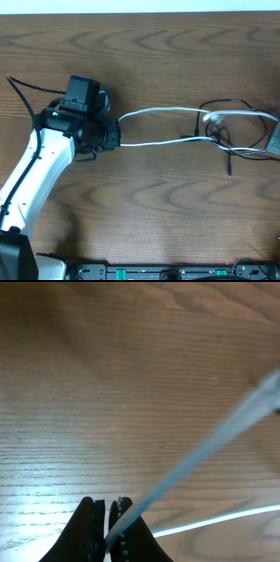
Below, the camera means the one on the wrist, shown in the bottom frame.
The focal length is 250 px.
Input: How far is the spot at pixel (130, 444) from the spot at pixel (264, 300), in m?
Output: The distance is about 0.179 m.
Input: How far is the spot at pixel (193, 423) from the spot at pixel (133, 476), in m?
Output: The distance is about 0.073 m.
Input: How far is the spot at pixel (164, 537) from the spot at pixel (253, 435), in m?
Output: The distance is about 0.137 m.
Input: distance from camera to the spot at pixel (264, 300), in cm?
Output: 24.3 cm.
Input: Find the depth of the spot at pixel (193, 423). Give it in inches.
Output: The spot at pixel (193, 423) sits about 9.4 in away.
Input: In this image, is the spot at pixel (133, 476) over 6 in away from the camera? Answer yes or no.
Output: Yes.
